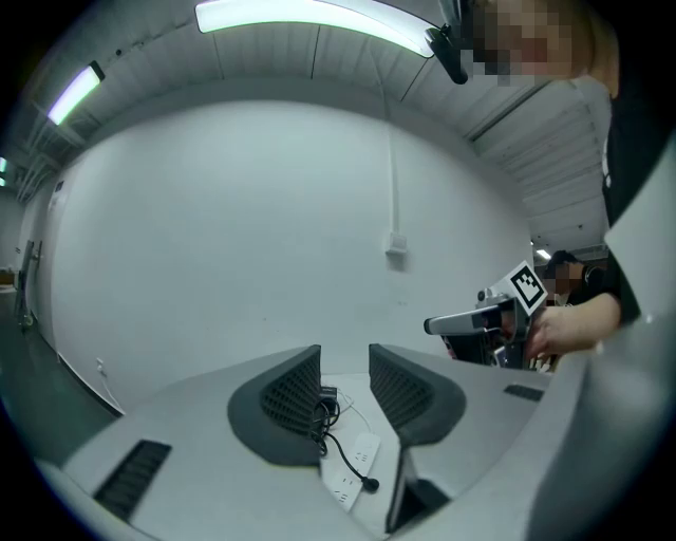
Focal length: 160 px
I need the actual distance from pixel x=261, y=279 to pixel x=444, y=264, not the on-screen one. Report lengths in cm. approx 89.9 cm
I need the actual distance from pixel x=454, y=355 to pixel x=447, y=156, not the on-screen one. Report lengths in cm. approx 134.4 cm
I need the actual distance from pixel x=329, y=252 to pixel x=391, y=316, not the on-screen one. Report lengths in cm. approx 39.8 cm
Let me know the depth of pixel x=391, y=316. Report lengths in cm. It's about 68.3 cm away.
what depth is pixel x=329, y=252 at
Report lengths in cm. I'd say 64.8 cm.
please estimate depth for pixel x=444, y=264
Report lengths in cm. It's roughly 78.2 cm from the lens.
